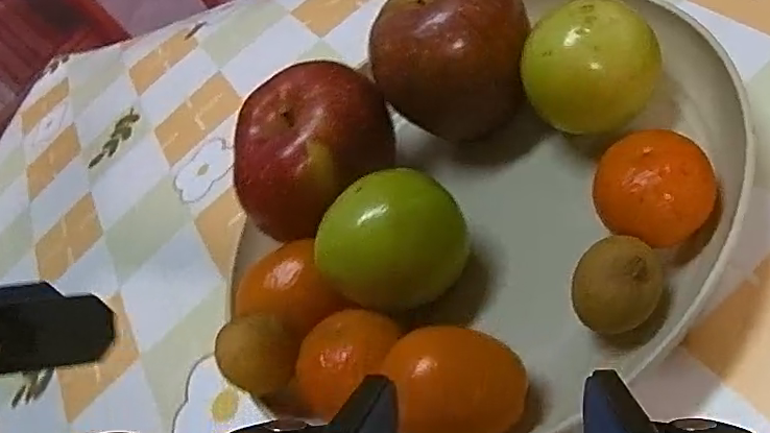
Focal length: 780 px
Judging by the image, how wide do you think the orange @ (654, 177) is? Reply in plain English. The orange @ (654, 177) measures 3.7 centimeters across.
Which is farther from the spot the photo was taken from, the beige plate or the orange @ (654, 177)? Reply in plain English. Looking at the beige plate and the orange @ (654, 177), the one further back is the beige plate.
